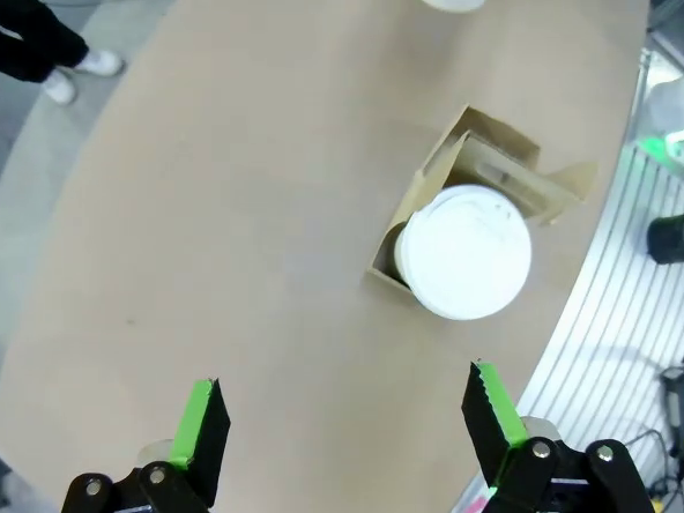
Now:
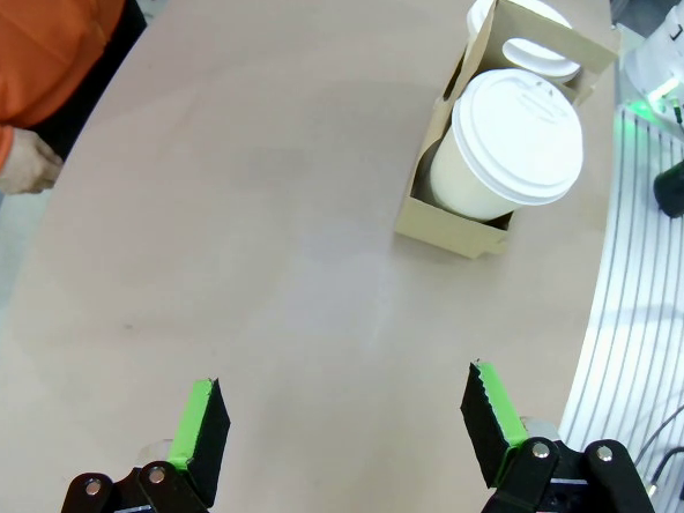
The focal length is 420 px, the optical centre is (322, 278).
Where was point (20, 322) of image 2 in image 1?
[39, 304]
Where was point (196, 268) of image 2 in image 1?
[193, 280]
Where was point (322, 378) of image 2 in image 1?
[289, 386]
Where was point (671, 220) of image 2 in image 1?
[658, 266]
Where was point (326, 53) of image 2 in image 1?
[331, 78]
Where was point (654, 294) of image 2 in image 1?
[621, 335]
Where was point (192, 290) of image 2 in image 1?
[188, 299]
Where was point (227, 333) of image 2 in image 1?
[214, 339]
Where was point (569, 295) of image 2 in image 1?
[517, 346]
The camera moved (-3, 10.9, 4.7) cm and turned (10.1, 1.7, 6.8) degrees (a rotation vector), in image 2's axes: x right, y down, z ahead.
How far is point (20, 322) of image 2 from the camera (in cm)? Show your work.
In image 1: (39, 304)
Lens distortion: too large to triangulate
Estimated depth ≈ 39.6 cm
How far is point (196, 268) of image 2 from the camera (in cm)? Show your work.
In image 1: (193, 280)
Lens distortion: small
With the camera's turn undone = (193, 280) rotated by (-10.1, -1.7, -6.8) degrees = (182, 372)
Disparity in y = 372 − 268 = 104 px
Pixels from centre = 372 − 278 = 94 px
Depth = (focal length × move down − pixels from centre × move ahead) ÷ disparity = (420 × 10.9 − 94 × 4.7) ÷ 104 = (4578 − 441.8) ÷ 104 = 4136.2 ÷ 104 = 39.8 cm
